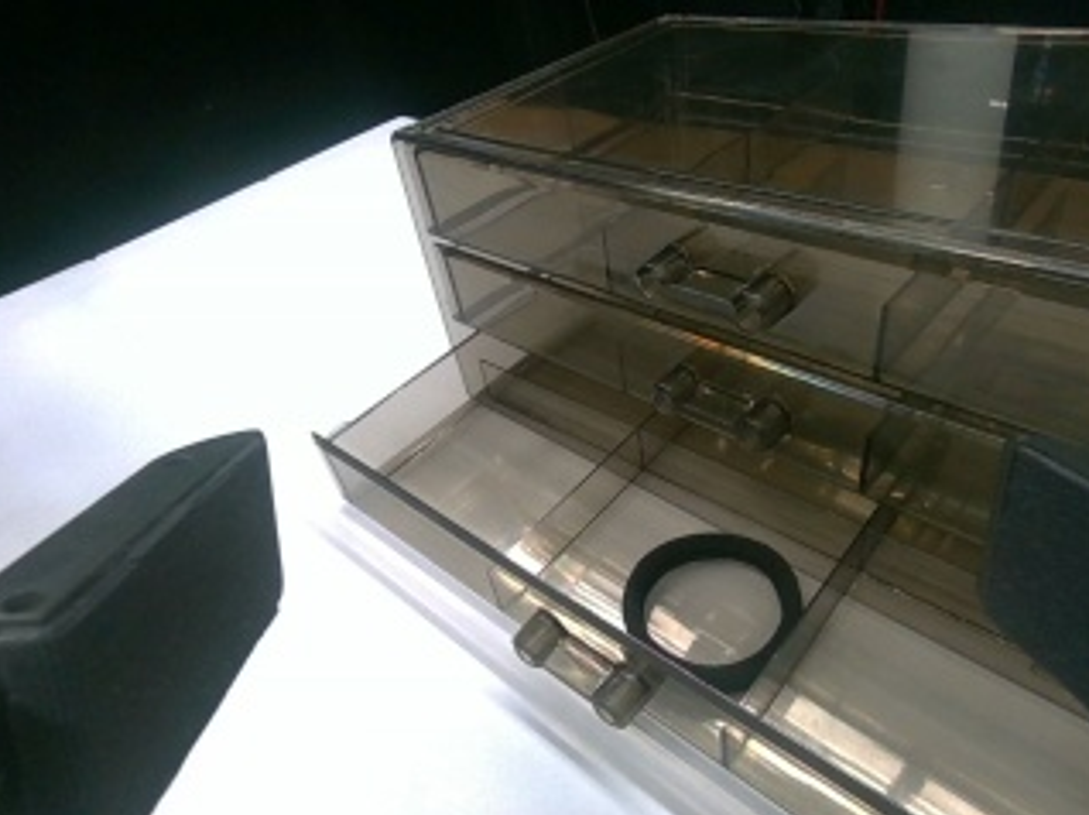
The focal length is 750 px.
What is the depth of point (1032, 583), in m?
0.079
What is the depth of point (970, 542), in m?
0.159
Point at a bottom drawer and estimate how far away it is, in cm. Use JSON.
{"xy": [525, 470], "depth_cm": 24.8}
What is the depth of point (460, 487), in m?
0.248
